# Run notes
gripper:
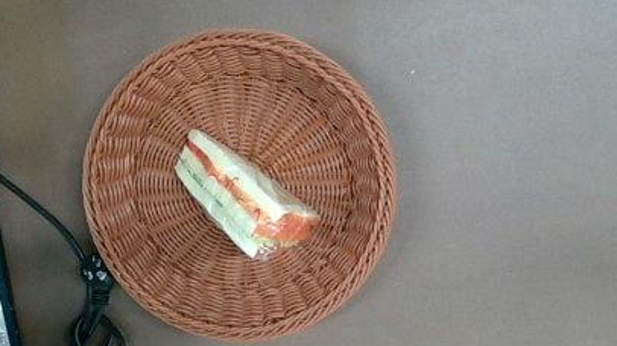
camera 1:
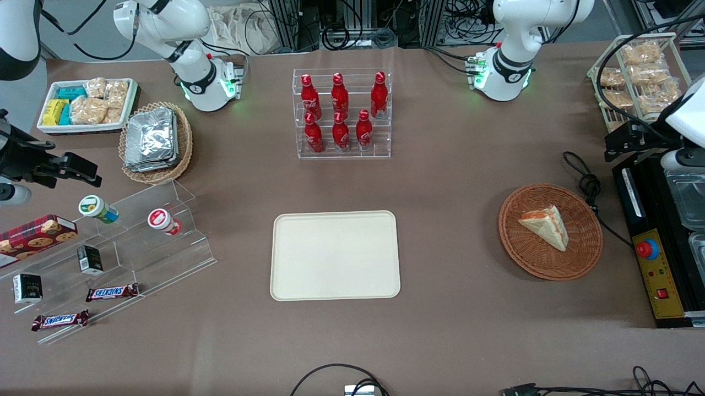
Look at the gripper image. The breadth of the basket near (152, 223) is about 28.9 cm.
